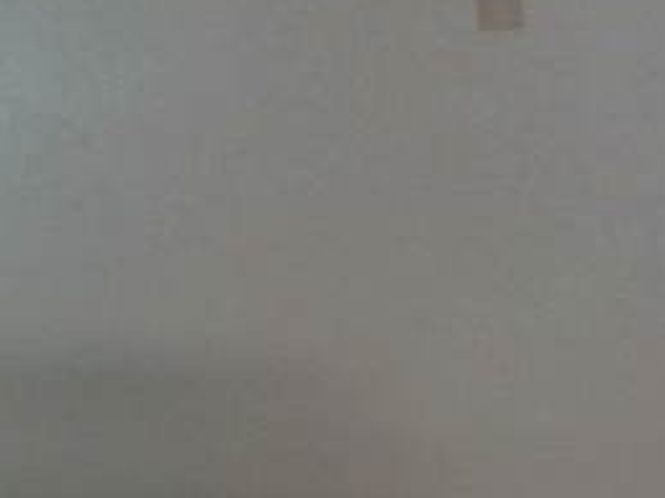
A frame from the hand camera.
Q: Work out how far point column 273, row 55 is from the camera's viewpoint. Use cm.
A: 54.3
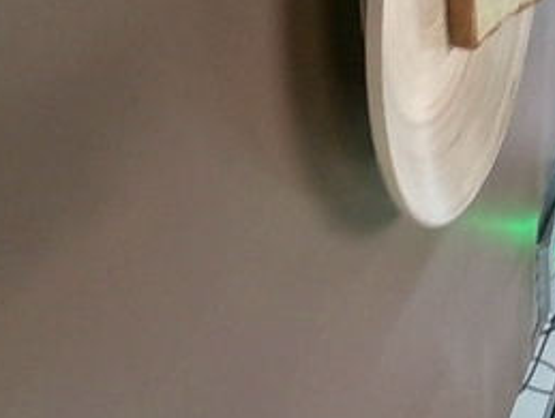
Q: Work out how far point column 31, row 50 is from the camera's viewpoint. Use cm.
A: 24.8
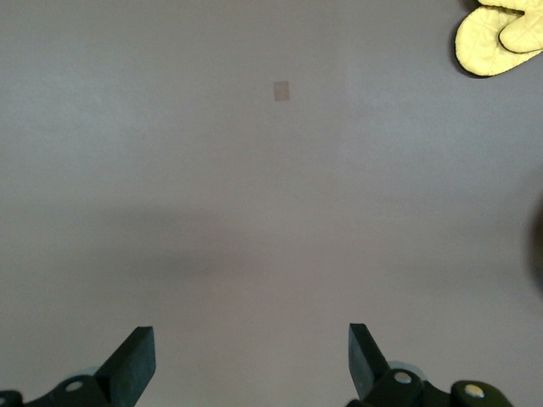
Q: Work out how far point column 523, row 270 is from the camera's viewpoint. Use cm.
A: 53.9
